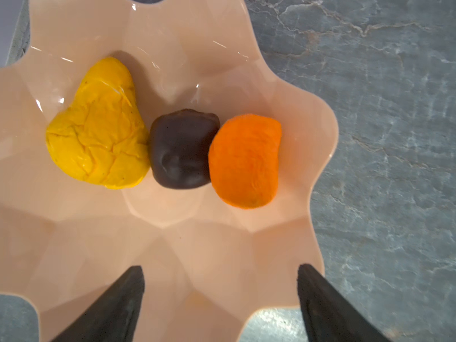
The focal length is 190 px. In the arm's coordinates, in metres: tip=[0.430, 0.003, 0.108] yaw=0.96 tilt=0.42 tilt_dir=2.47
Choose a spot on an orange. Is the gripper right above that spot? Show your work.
Orange: at (246, 161)
Going straight down, the gripper lands at: (212, 223)
Gap right in the image: about 0.019 m
Gap up in the image: about 0.053 m
Image right, in the arm's axes = (cos(yaw), sin(yaw)) = (cos(0.96), sin(0.96)) = (0.574, 0.819)
Image up, in the arm's axes = (-sin(yaw), cos(yaw)) = (-0.819, 0.574)
Move = gap right * image right + gap up * image up = 0.019 * (0.574, 0.819) + 0.053 * (-0.819, 0.574) = (-0.033, 0.046) m
New position = tip + move = (0.430, 0.003) + (-0.033, 0.046) = (0.397, 0.049) m
Length of the move = sqrt((-0.033)^2 + 0.046^2) = 0.057 m
Lined up (within 0.02 m)? 0.057 >= 0.02, so no
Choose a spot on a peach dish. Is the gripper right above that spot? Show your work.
Peach dish: at (206, 252)
Going straight down, the gripper lands at: (212, 223)
Gap right in the image: about -0.005 m
Gap up in the image: about -0.023 m
Image right, in the arm's axes = (cos(yaw), sin(yaw)) = (cos(0.96), sin(0.96)) = (0.574, 0.819)
Image up, in the arm's axes = (-sin(yaw), cos(yaw)) = (-0.819, 0.574)
Move = gap right * image right + gap up * image up = -0.005 * (0.574, 0.819) + (-0.023) * (-0.819, 0.574) = (0.016, -0.017) m
New position = tip + move = (0.430, 0.003) + (0.016, -0.017) = (0.446, -0.014) m
Length of the move = sqrt(0.016^2 + (-0.017)^2) = 0.023 m
Lined up (within 0.02 m)? 0.023 >= 0.02, so no
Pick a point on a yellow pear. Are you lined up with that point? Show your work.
Yellow pear: at (99, 130)
Going straight down, the gripper lands at: (212, 223)
Gap right in the image: about -0.070 m
Gap up in the image: about 0.072 m
Image right, in the arm's axes = (cos(yaw), sin(yaw)) = (cos(0.96), sin(0.96)) = (0.574, 0.819)
Image up, in the arm's axes = (-sin(yaw), cos(yaw)) = (-0.819, 0.574)
Move = gap right * image right + gap up * image up = -0.070 * (0.574, 0.819) + 0.072 * (-0.819, 0.574) = (-0.099, -0.016) m
New position = tip + move = (0.430, 0.003) + (-0.099, -0.016) = (0.331, -0.013) m
Length of the move = sqrt((-0.099)^2 + (-0.016)^2) = 0.100 m
Lined up (within 0.02 m)? 0.100 >= 0.02, so no
